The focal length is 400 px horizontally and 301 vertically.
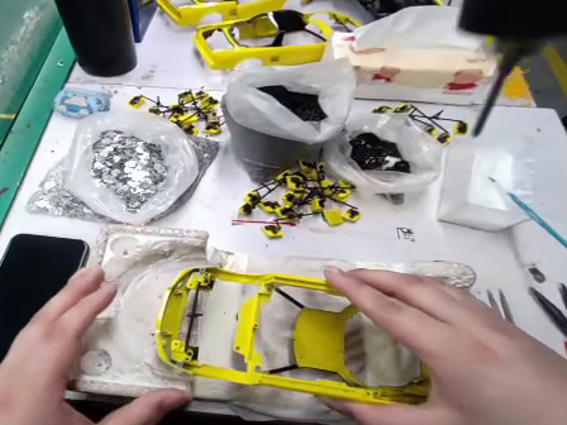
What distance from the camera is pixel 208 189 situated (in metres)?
0.419

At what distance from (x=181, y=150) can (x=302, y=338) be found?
0.251m

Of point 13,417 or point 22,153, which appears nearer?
point 13,417

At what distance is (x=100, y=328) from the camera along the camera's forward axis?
264 millimetres

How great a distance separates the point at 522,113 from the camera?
0.576 meters

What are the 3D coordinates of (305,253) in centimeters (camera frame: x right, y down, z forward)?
(2.0, 5.2, 39.4)

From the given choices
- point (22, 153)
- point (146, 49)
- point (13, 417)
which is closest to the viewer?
point (13, 417)

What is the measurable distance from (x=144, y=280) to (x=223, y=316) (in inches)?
3.09

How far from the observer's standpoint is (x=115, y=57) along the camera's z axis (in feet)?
1.584

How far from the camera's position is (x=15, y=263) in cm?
32.4

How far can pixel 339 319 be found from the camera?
336mm

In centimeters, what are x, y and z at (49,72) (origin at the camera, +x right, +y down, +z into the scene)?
(-31.3, -25.5, 49.3)

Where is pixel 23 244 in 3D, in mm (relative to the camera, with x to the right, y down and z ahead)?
(-243, 40, 333)

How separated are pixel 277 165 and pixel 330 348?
0.774 feet

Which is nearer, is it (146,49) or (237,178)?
(237,178)

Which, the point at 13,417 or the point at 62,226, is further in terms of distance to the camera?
the point at 62,226

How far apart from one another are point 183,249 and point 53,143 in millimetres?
243

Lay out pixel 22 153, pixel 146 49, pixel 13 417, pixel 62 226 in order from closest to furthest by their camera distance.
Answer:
1. pixel 13 417
2. pixel 62 226
3. pixel 22 153
4. pixel 146 49

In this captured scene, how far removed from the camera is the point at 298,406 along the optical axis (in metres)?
0.308

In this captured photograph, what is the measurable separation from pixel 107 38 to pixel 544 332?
0.600 m

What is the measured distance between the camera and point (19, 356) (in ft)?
0.654

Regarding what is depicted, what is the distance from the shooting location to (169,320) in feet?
0.857

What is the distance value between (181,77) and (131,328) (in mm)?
432
